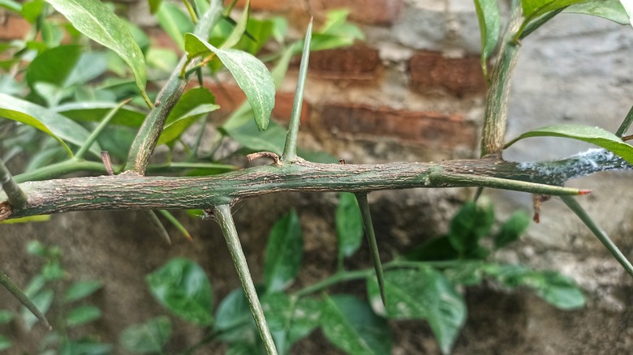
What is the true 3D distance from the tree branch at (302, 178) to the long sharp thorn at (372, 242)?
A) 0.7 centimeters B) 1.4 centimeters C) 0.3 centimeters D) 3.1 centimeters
D)
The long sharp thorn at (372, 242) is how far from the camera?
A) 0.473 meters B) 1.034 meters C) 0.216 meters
C)
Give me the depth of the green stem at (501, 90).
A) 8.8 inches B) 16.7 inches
A)
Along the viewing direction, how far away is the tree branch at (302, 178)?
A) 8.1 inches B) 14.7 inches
A)
